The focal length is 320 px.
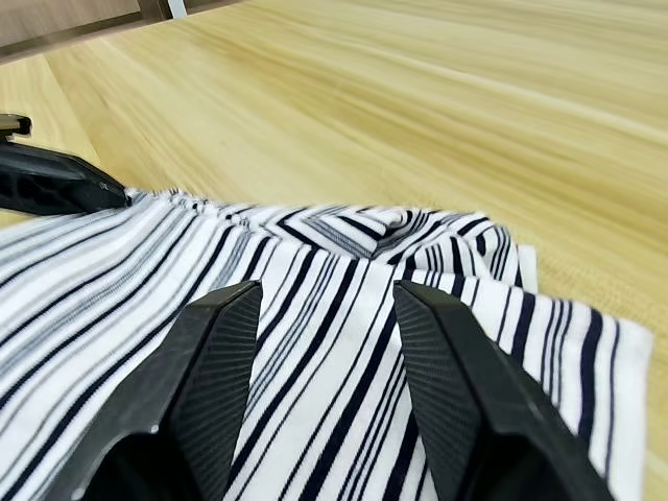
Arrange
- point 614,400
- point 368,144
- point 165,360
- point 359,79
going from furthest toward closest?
point 359,79 > point 368,144 > point 614,400 > point 165,360

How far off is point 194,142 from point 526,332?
10.37 inches

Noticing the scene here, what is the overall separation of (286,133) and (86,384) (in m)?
0.21

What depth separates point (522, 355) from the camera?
0.370 feet

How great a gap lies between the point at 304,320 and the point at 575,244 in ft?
0.43

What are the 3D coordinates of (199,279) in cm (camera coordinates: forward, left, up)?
(15.2, 6.3, -0.5)

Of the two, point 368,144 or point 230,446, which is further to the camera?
point 368,144

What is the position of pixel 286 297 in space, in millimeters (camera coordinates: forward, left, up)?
(140, 20, -13)

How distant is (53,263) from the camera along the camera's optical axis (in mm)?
162

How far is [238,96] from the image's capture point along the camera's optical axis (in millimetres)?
309

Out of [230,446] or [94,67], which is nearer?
[230,446]

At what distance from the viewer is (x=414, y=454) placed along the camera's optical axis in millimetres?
98

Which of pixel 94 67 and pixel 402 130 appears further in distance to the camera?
pixel 94 67

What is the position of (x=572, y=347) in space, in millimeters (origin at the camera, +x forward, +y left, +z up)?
(113, -86, -28)

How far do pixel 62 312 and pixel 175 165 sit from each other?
0.438 ft

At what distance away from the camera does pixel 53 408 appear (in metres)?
0.12

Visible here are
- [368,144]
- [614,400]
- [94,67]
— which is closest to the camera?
[614,400]

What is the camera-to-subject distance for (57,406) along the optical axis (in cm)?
11.6

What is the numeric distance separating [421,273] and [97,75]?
0.48 metres

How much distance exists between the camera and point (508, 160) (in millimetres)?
203

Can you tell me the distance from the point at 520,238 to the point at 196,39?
0.53 metres

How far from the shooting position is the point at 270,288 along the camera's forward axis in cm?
14.4

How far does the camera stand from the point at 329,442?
102 mm
